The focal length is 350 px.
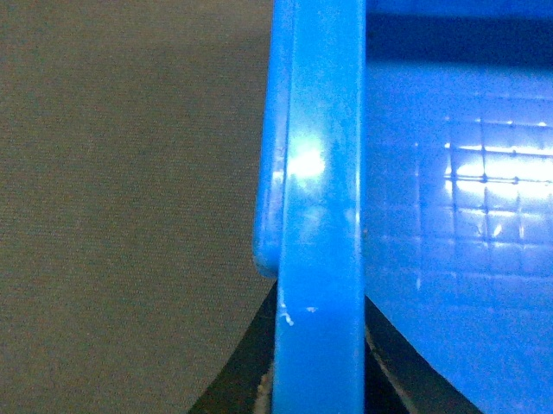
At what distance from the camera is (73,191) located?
0.242m

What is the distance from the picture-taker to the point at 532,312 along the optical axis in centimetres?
21.4

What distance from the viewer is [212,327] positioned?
8.65 inches

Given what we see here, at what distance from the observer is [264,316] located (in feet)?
0.247

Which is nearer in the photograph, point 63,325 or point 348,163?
point 348,163

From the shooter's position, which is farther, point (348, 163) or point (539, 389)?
point (539, 389)

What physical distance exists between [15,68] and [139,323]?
0.723 ft

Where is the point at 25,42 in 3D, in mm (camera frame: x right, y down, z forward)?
(-204, -136, 273)

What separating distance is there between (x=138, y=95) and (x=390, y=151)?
189mm

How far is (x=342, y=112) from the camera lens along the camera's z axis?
0.232 ft

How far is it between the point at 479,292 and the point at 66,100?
31.6cm

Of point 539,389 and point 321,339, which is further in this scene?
point 539,389

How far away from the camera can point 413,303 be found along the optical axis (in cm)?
21.5

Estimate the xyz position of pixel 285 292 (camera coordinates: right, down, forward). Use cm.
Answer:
(0.0, 1.4, 6.4)

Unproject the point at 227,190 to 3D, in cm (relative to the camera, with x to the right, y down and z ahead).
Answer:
(-3.9, -1.7, 24.0)

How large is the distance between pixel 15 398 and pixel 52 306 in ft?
0.181

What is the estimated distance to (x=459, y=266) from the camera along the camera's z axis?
21.5 cm

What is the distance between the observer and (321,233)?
0.066 metres

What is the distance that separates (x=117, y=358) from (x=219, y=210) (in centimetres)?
11.2

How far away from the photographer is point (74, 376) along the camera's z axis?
0.212 meters

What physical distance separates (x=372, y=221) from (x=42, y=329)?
0.734 feet
